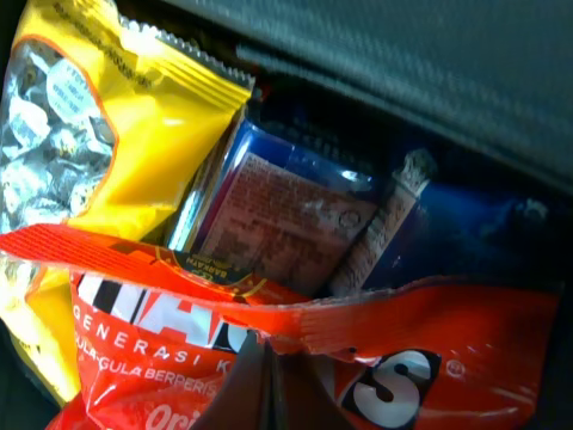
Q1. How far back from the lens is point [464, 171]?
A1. 3.5 in.

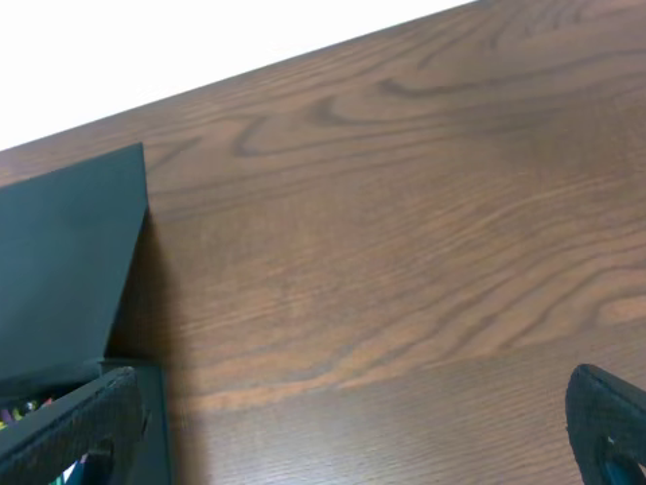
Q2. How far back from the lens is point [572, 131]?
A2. 15.3 in.

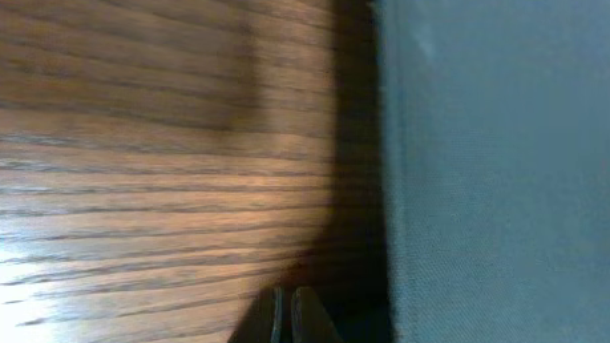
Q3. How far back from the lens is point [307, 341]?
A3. 2.7 in.

